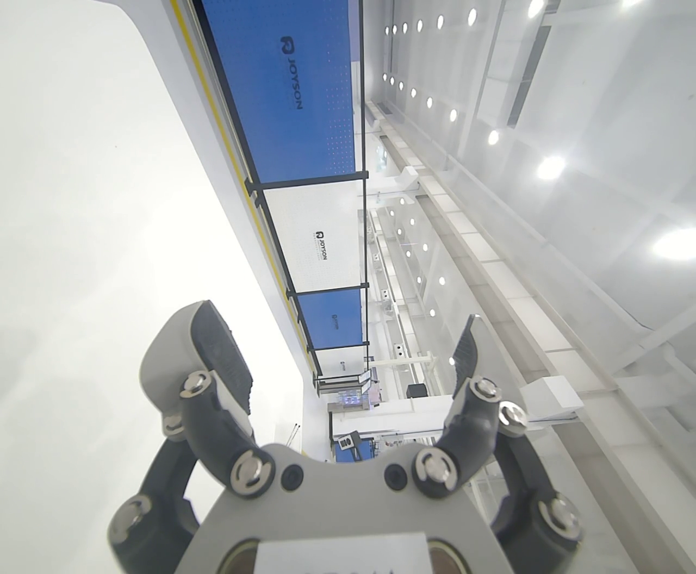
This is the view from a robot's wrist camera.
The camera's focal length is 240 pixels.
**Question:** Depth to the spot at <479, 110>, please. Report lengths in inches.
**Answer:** Its depth is about 159.1 in.

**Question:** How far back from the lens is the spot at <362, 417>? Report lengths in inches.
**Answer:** Roughly 132.9 in from the viewpoint.

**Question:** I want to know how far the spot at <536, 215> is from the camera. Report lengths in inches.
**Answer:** About 132.1 in from the camera.

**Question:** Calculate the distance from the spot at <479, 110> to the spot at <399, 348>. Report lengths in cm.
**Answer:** Roughly 431.0 cm.

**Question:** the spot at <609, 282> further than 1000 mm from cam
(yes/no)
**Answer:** Yes.

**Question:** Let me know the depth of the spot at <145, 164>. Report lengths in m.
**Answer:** Estimated at 0.261 m.

